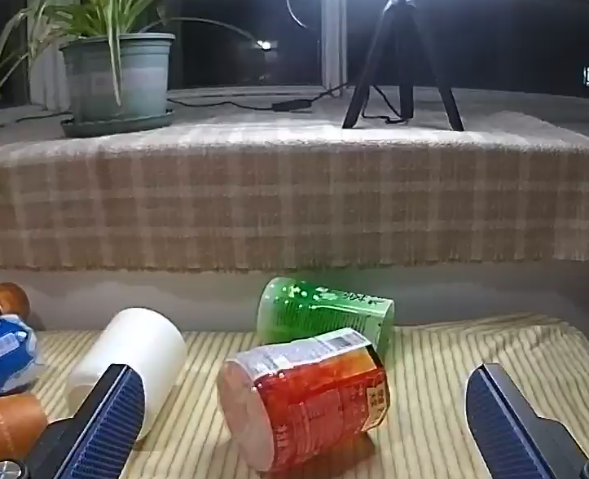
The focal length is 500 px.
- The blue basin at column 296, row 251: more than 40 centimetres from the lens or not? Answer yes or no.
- not in view
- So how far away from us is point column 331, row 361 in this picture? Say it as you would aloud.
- thirty-two centimetres
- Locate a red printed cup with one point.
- column 308, row 408
